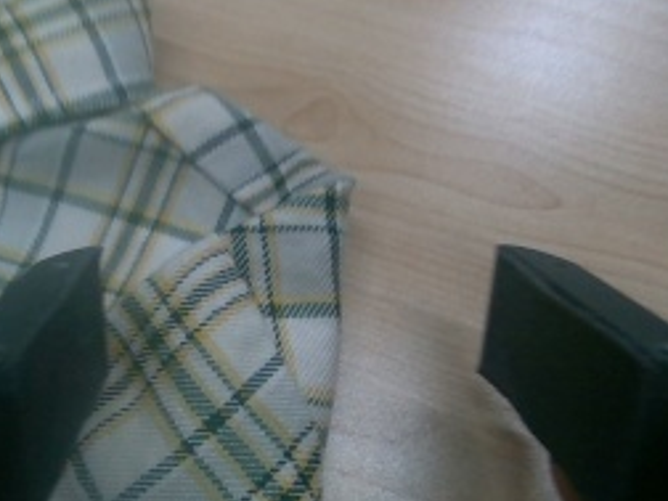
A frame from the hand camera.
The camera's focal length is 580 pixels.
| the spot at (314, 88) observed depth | 14.5 cm |
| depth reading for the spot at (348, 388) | 11.1 cm |
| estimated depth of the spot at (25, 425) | 5.8 cm |
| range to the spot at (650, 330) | 7.2 cm |
